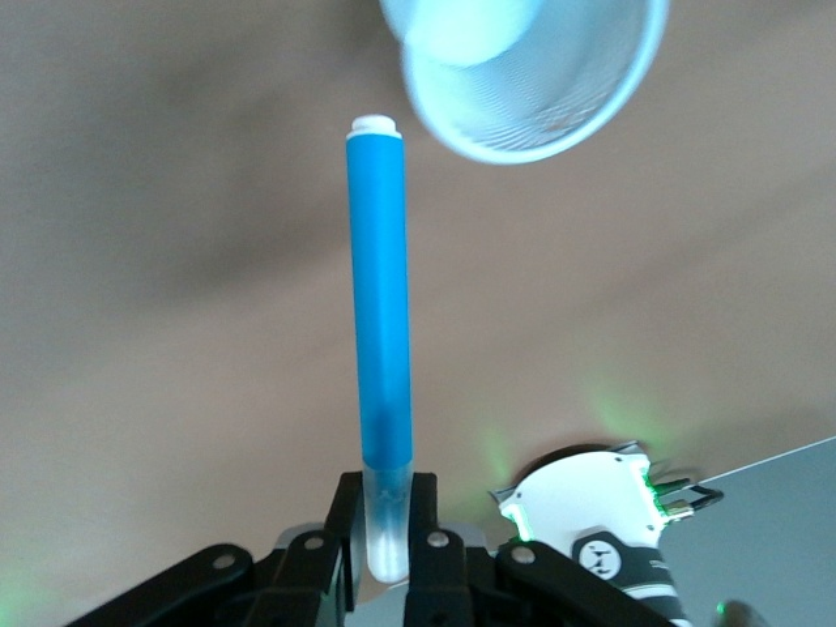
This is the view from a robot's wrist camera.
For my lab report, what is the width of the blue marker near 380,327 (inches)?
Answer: 0.6 in
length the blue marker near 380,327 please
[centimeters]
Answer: 13.0 cm
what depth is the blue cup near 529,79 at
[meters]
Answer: 0.237 m
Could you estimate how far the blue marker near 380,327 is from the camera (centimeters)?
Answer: 13.2 cm
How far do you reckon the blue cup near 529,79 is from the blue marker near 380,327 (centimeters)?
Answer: 16.7 cm
